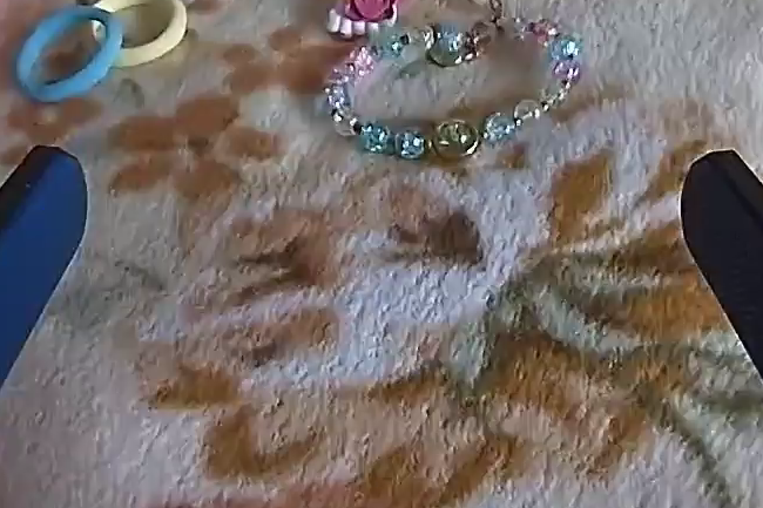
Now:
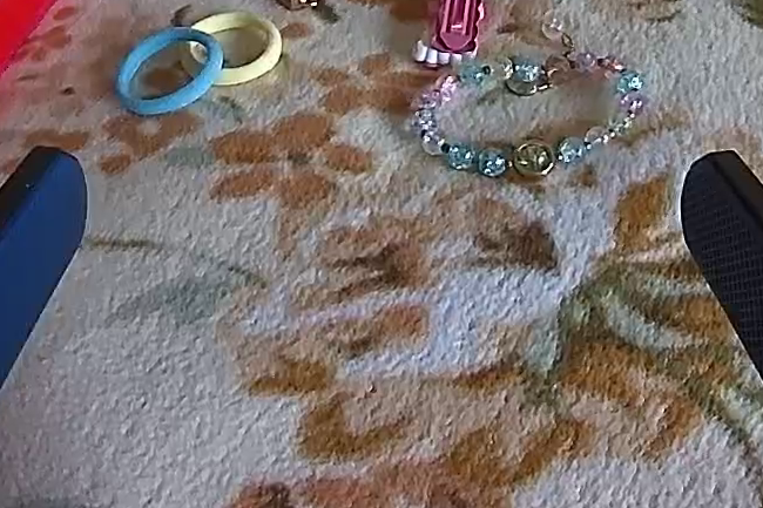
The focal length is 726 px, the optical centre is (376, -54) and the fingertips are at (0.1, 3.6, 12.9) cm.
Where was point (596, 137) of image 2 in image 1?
[526, 112]
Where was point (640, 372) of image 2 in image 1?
[581, 379]
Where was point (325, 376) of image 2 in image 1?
[228, 387]
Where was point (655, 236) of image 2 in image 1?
[595, 223]
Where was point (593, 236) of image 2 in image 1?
[524, 225]
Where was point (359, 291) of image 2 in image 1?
[263, 292]
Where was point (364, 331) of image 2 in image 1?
[268, 337]
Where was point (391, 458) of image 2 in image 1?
[303, 478]
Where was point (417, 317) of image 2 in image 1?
[326, 321]
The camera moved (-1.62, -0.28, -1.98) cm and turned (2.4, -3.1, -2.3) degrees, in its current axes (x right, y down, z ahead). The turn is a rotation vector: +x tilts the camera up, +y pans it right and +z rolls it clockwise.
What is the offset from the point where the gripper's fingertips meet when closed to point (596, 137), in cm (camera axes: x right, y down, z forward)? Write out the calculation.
In image 1: (526, 112)
Lens distortion: too large to triangulate
Estimated depth ≈ 19.2 cm
Right of the camera ≈ 6.2 cm
Down from the camera ≈ 5.4 cm
From the fingertips = (right, down, depth) - fingertips = (6.2, 5.4, 19.2) - (0.1, 3.6, 12.9) = (6.1, 1.8, 6.3) cm
If I closed now, would that point be between the fingertips? no
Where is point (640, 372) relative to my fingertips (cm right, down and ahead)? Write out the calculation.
In image 1: (581, 379)
Lens distortion: too large to triangulate
Estimated depth ≈ 13.9 cm
Right of the camera ≈ 6.1 cm
Down from the camera ≈ 9.9 cm
From the fingertips = (right, down, depth) - fingertips = (6.1, 9.9, 13.9) - (0.1, 3.6, 12.9) = (6.0, 6.3, 1.0) cm
If I closed now, would that point be between the fingertips? no
